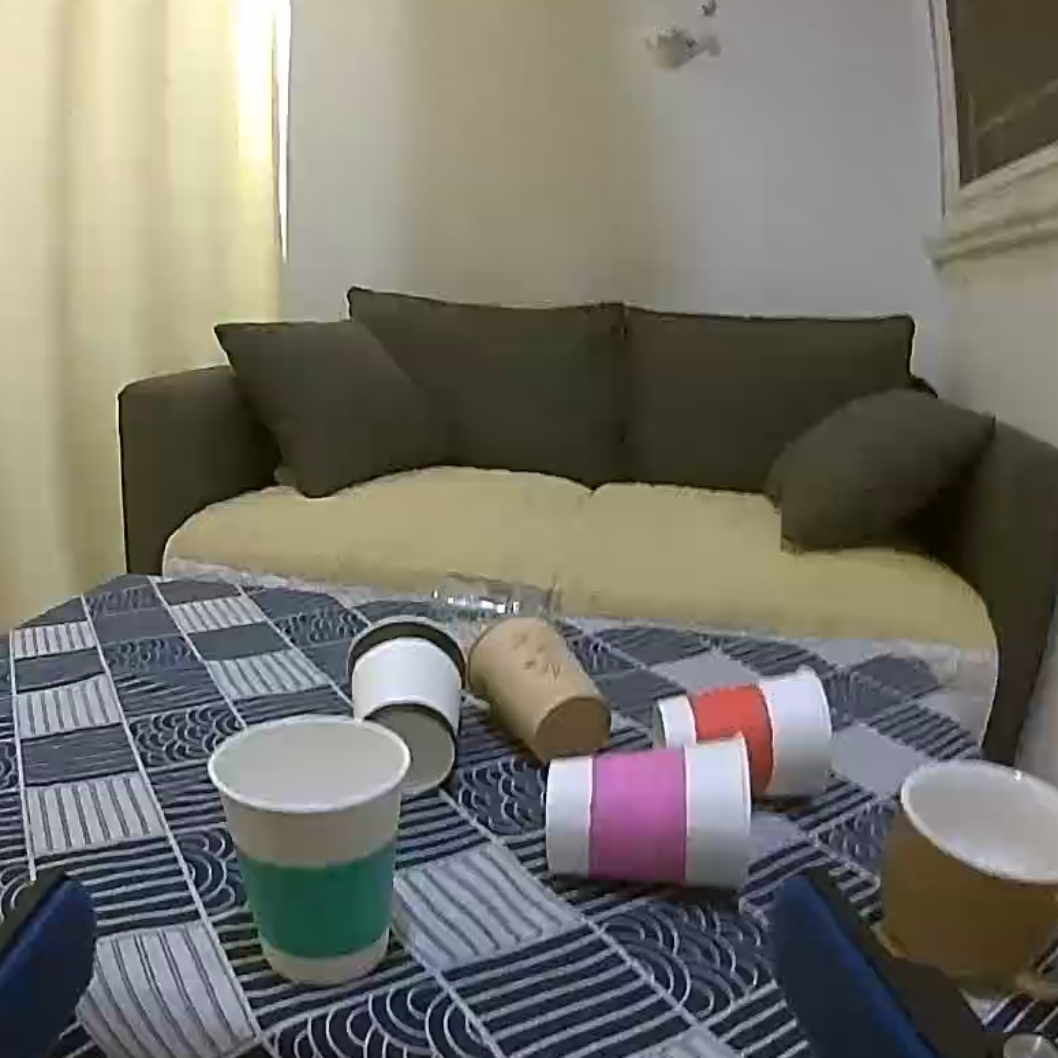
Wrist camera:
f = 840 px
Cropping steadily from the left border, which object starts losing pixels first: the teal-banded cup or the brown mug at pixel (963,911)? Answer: the teal-banded cup
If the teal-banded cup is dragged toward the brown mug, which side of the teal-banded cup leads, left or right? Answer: right
